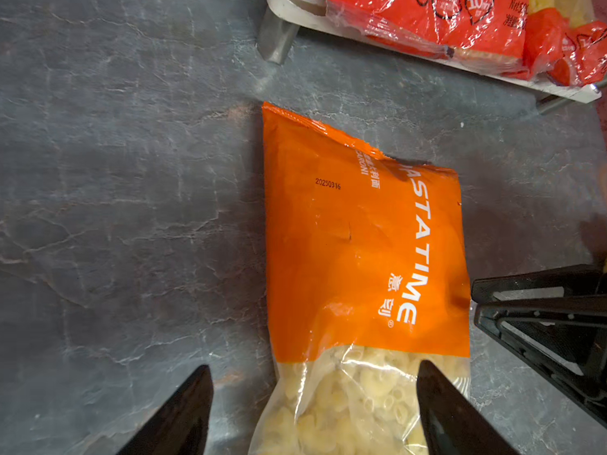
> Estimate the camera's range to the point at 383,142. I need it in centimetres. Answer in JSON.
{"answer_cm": 26.3}
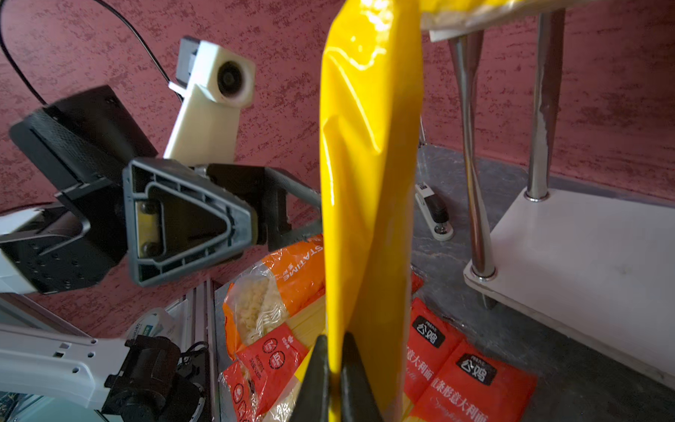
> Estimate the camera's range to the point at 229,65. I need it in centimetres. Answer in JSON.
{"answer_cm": 16.3}
